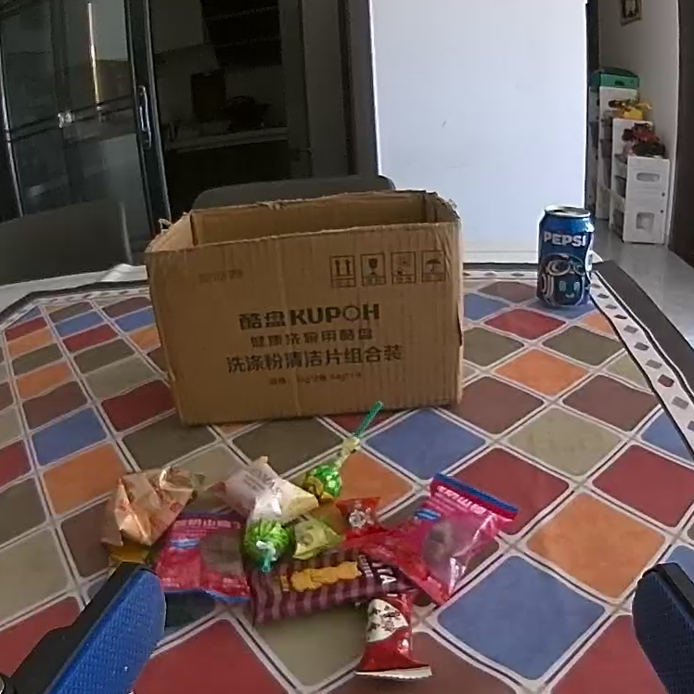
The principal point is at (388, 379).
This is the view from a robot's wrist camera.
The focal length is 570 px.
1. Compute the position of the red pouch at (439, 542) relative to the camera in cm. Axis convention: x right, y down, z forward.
(2.2, 8.0, 30.4)
